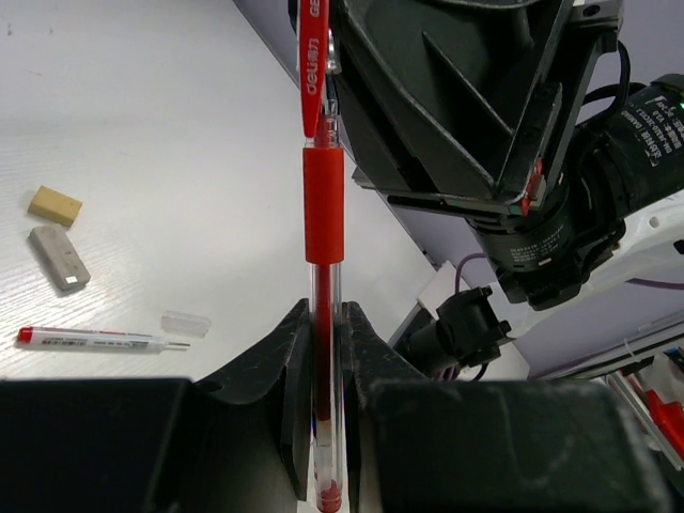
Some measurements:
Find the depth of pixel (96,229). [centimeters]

roughly 36.6 cm

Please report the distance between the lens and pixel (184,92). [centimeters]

roughly 54.6 cm

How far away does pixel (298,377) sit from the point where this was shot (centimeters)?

roughly 8.8 cm

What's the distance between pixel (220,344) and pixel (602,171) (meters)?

roughly 0.330 m

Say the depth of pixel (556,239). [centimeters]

roughly 22.5 cm

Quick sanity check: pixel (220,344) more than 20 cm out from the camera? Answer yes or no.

yes

